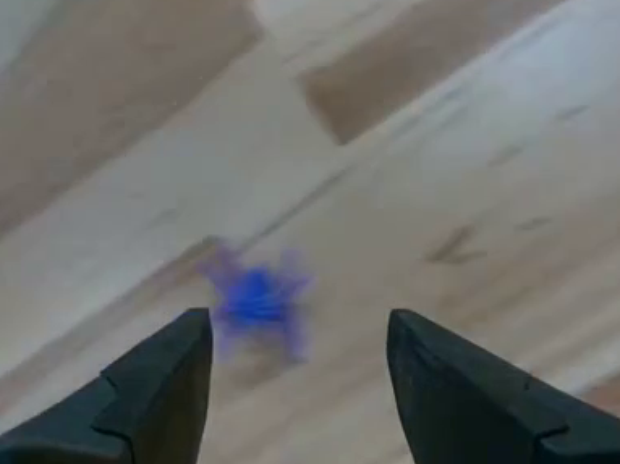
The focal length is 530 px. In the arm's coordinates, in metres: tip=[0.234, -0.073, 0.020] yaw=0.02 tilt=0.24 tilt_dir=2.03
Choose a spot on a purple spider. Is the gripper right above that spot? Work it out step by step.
Purple spider: at (258, 299)
Spot straight below the gripper: (308, 298)
Offset right in the picture ≈ -0.014 m
Offset up in the picture ≈ -0.001 m
Picture right, in the arm's axes = (cos(yaw), sin(yaw)) = (cos(0.02), sin(0.02)) = (1.000, 0.020)
Picture up, in the arm's axes = (-sin(yaw), cos(yaw)) = (-0.020, 1.000)
Move = offset right * picture right + offset up * picture up = -0.014 * (1.000, 0.020) + (-0.001) * (-0.020, 1.000) = (-0.014, -0.001) m
New position = tip + move = (0.234, -0.073) + (-0.014, -0.001) = (0.220, -0.074) m
Distance to move = sqrt((-0.014)^2 + (-0.001)^2) = 0.014 m
Lined up (within 0.02 m)? 0.014 < 0.02, so yes
